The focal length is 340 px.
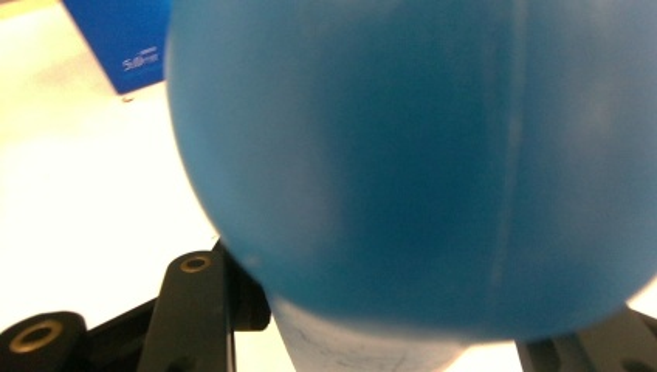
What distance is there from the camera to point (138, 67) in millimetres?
337

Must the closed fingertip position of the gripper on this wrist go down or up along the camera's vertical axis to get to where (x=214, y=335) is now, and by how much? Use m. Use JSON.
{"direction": "down", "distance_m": 0.019}

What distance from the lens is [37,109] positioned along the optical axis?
332 millimetres

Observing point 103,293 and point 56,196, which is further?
point 56,196

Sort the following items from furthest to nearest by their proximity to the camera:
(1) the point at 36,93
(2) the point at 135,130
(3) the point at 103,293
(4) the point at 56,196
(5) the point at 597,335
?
(1) the point at 36,93
(2) the point at 135,130
(4) the point at 56,196
(3) the point at 103,293
(5) the point at 597,335

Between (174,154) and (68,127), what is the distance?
0.367 ft

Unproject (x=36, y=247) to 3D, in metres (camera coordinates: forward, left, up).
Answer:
(0.252, 0.220, -0.046)

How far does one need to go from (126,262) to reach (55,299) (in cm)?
4.8

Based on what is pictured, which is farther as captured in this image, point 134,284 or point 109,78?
point 109,78

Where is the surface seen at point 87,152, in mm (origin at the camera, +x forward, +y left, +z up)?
(303, 218, 30)

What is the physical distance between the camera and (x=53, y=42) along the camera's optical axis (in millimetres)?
393

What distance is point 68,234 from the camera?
0.258 m

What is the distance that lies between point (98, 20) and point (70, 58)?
0.125 metres

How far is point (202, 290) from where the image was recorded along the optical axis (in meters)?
0.070

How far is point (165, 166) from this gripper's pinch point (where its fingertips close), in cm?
24.2

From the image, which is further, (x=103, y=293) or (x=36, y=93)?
(x=36, y=93)

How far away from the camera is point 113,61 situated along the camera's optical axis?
32.0 cm

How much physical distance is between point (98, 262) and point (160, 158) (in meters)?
0.100

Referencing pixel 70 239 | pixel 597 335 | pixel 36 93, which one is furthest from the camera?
pixel 36 93

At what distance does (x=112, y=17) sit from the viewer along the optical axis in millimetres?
297

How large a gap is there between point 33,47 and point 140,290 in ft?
1.143

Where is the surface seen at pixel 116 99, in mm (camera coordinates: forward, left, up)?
(343, 216, 88)

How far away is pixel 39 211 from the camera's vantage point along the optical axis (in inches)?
10.57

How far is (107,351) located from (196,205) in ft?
0.733

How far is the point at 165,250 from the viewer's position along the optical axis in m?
0.253

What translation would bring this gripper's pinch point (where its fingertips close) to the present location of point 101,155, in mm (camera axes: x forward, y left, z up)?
(189, 213, 33)

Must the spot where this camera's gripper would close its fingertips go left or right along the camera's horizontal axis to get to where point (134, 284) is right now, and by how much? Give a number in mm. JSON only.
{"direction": "left", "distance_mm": 147}
